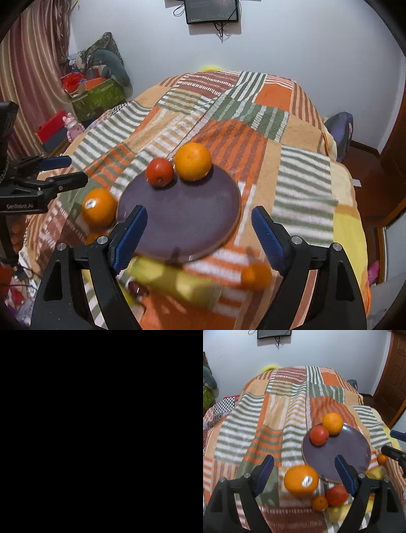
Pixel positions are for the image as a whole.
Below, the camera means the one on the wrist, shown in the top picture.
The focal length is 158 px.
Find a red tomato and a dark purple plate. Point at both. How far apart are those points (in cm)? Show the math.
Red tomato: at (160, 171), depth ~ 24.6 cm
Dark purple plate: at (198, 210), depth ~ 22.7 cm
Offset in the image plane ~ 8.3 cm
Depth offset = 24.6 - 22.7 = 1.9 cm
Total distance = sqrt(offset in the image plane**2 + depth offset**2) = sqrt(8.3**2 + 1.9**2) = 8.5 cm
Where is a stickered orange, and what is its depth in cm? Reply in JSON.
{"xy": [98, 206], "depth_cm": 19.3}
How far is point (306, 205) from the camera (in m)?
0.197
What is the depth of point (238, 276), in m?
0.155
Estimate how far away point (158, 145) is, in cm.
33.3
